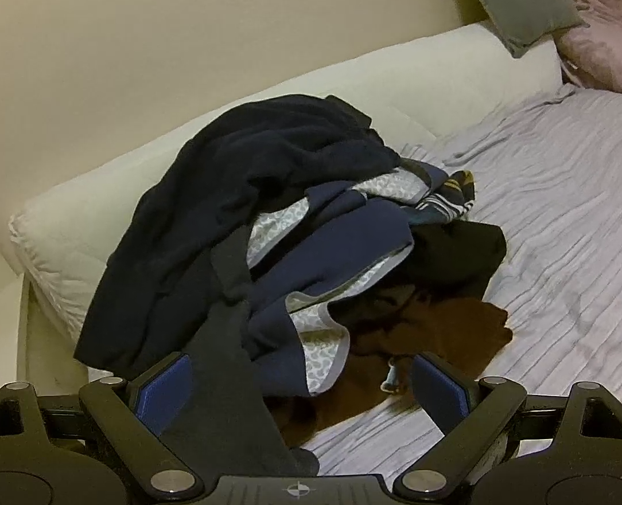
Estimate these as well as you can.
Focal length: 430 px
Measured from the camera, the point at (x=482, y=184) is 0.793 meters away.
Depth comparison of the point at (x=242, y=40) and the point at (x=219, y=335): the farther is the point at (x=242, y=40).
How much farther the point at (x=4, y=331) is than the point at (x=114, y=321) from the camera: 0.201 meters.
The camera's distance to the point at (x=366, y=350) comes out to 0.458 meters.
